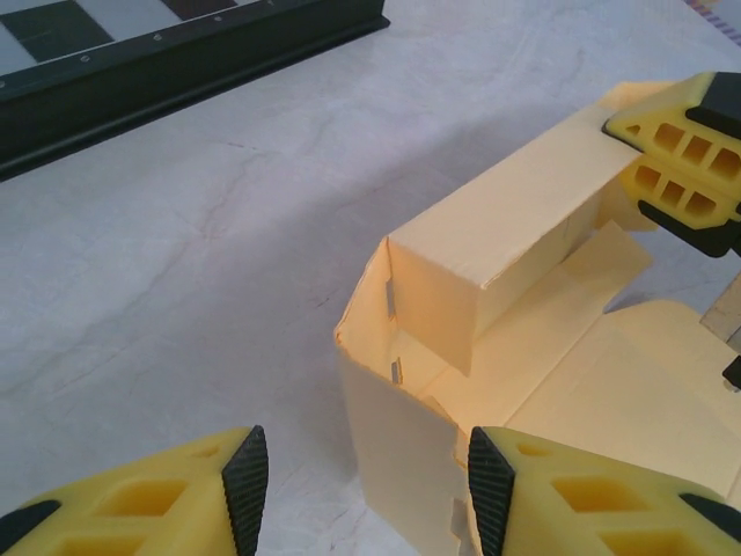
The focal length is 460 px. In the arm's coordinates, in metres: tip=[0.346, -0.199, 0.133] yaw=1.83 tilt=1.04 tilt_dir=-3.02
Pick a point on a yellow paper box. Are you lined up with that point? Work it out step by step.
Yellow paper box: pixel (498, 262)
Going straight down, the gripper lands at: (302, 510)
Error right in the image ≈ 0.042 m
Error up in the image ≈ 0.058 m
Image right, in the arm's axes = (cos(yaw), sin(yaw)) = (cos(1.83), sin(1.83)) = (-0.256, 0.967)
Image up, in the arm's axes = (-sin(yaw), cos(yaw)) = (-0.967, -0.256)
Move = error right × image right + error up × image up = 0.042 × (-0.256, 0.967) + 0.058 × (-0.967, -0.256) = (-0.067, 0.026) m
Target = tip + move = (0.346, -0.199) + (-0.067, 0.026) = (0.279, -0.173) m
Length of the move = √((-0.067)² + 0.026²) = 0.072 m
Lined up (within 0.02 m)? 0.072 ≥ 0.02, so no
